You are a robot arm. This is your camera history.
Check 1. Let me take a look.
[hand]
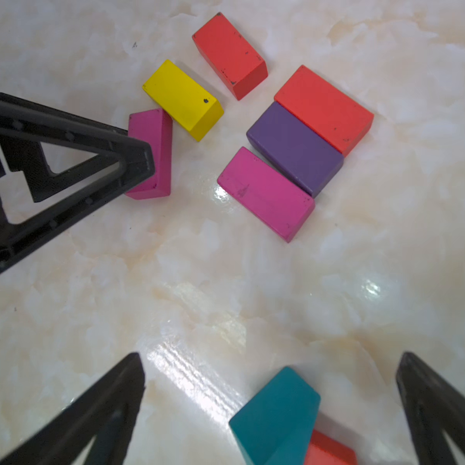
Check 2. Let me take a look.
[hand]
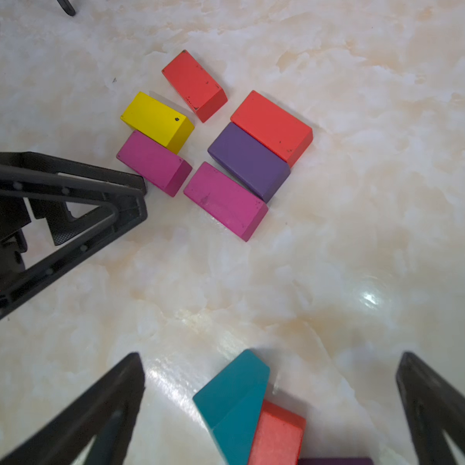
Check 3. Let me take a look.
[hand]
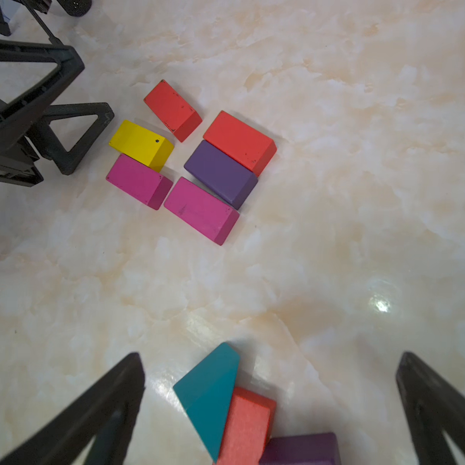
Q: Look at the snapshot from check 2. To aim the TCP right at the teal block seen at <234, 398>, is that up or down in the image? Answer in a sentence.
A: To face the teal block seen at <234, 398> head-on, the arm should shift in its camera frame down.
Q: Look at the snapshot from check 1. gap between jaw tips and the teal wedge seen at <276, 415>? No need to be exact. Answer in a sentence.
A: The teal wedge seen at <276, 415> sits 2 in from the gripper's fingertips.
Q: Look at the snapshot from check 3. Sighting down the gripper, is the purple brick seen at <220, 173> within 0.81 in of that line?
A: No.
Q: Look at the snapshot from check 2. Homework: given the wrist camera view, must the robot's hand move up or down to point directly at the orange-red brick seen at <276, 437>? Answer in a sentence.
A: As shown by the wrist cam, the gripper reaches the orange-red brick seen at <276, 437> in aim by moving down.
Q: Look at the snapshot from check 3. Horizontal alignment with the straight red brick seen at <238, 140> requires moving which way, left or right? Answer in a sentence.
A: With respect to the fingers, the straight red brick seen at <238, 140> is located on the left.
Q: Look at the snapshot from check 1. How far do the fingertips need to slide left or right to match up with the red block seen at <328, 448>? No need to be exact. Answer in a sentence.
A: I need to move sideways to line up with the red block seen at <328, 448>, and the move is 1 in to the right.
